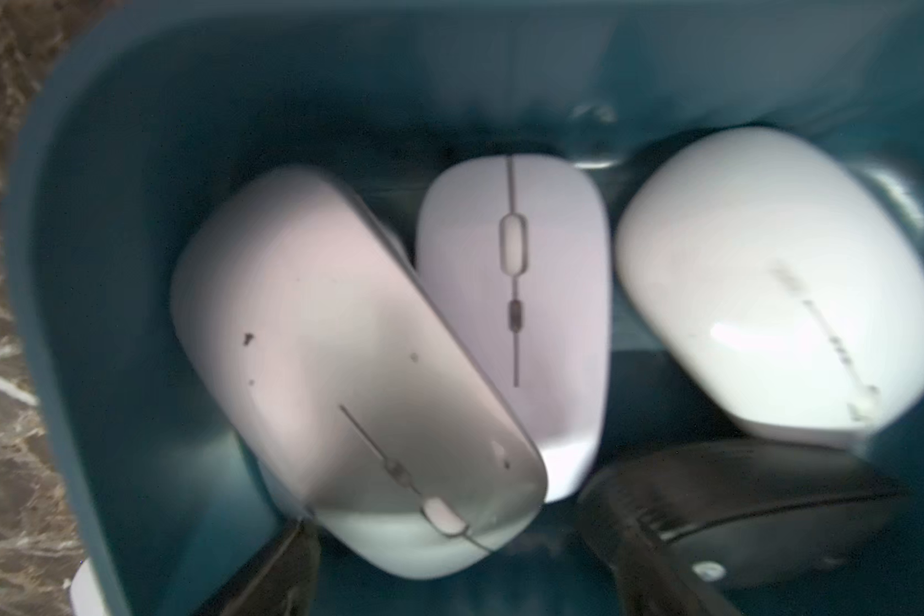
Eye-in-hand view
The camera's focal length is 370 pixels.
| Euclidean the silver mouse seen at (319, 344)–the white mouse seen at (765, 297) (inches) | 4.3 |
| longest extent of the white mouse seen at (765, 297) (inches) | 3.8 |
